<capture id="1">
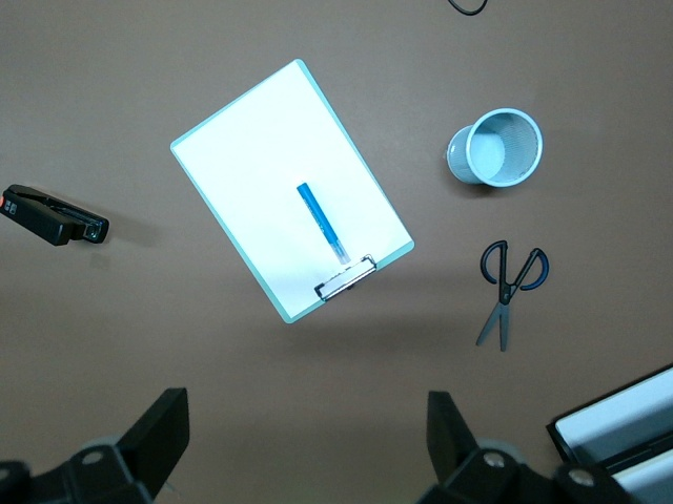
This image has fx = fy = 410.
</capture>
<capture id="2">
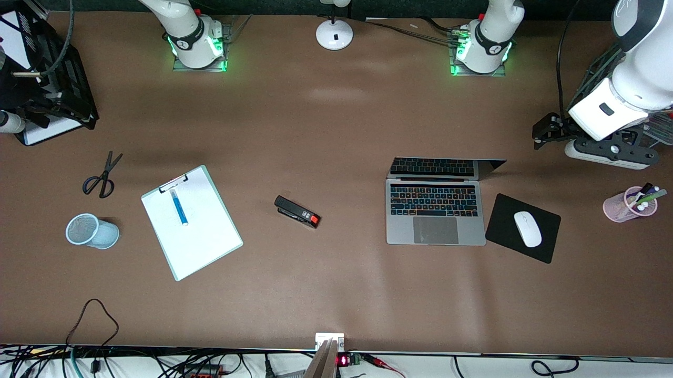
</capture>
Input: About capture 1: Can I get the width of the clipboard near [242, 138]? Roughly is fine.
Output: ~0.22 m
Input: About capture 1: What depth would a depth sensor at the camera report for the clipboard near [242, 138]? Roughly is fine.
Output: ~0.57 m
